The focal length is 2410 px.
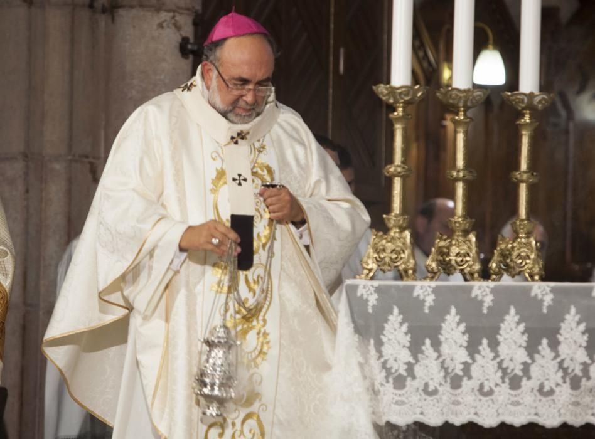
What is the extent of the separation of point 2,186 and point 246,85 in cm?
508

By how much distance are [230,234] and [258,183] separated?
931 mm

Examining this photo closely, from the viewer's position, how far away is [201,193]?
8648 millimetres

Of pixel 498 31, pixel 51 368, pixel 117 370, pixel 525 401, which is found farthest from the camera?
pixel 498 31

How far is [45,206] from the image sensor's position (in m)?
13.5

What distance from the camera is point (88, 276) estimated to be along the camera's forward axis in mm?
8891

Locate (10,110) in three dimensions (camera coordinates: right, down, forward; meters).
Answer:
(-1.59, -0.60, 13.37)

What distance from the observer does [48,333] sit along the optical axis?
8812mm

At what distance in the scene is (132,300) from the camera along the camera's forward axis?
27.6ft

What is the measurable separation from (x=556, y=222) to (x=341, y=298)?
48.2 feet

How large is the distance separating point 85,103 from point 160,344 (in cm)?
536

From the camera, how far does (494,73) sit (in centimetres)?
1714

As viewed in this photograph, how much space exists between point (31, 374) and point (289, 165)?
4687 millimetres

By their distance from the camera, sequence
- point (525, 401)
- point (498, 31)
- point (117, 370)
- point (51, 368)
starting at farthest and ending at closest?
1. point (498, 31)
2. point (51, 368)
3. point (117, 370)
4. point (525, 401)

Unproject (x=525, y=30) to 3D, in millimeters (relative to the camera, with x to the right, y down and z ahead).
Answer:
(806, -668, 8508)

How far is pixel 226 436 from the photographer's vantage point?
8.40 metres

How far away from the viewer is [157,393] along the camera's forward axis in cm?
830

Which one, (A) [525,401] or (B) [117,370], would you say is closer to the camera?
(A) [525,401]

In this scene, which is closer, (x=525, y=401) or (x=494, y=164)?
(x=525, y=401)

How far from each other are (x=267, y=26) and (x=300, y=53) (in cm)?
57

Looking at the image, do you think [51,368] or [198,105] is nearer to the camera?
[198,105]

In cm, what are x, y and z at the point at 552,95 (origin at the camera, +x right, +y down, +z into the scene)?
(89, -44, 846)

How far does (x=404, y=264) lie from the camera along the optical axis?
8258 mm
